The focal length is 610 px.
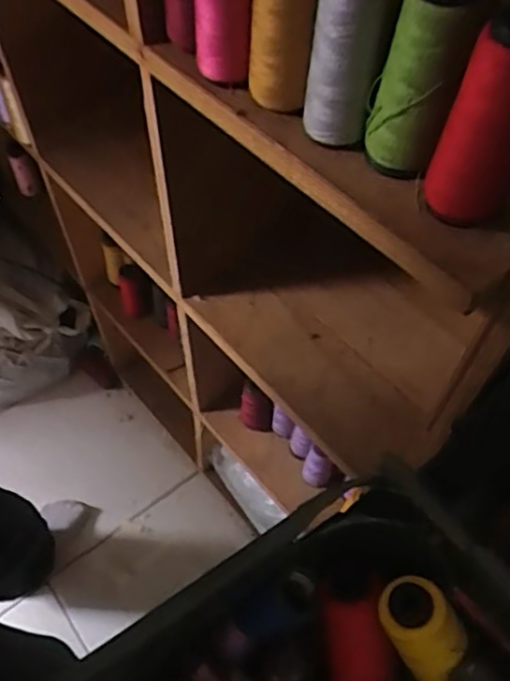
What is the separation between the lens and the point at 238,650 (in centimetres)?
56.2

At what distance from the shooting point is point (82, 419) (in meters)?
1.366

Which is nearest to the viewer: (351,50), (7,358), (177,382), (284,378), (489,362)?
(351,50)

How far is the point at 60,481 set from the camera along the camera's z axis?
1.267 m

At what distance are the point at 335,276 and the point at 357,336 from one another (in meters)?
0.075

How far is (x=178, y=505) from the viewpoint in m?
1.244

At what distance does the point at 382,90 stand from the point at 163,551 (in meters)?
1.037

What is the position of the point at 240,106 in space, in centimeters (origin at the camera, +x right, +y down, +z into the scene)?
(-1.0, -16.3, 43.5)

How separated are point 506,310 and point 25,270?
105.4 centimetres

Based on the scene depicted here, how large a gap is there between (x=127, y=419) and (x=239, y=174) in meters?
0.876

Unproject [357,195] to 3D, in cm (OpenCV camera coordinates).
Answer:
(6.3, -9.0, 39.0)

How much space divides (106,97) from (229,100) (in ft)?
1.209

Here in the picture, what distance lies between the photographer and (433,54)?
32.5 cm

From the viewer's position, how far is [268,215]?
2.120 ft

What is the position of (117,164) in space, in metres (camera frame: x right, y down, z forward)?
(-0.186, -0.236, 0.823)

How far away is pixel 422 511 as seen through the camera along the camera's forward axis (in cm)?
44.2

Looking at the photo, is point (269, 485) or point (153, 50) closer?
point (153, 50)

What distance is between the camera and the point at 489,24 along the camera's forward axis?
0.289m

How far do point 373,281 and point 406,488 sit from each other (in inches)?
13.46

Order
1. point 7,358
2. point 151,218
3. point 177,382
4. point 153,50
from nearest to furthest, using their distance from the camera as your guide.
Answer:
point 153,50, point 151,218, point 177,382, point 7,358

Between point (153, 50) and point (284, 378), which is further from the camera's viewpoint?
point (284, 378)

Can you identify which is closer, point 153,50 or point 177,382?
point 153,50

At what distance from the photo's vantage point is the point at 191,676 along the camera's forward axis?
0.558 meters
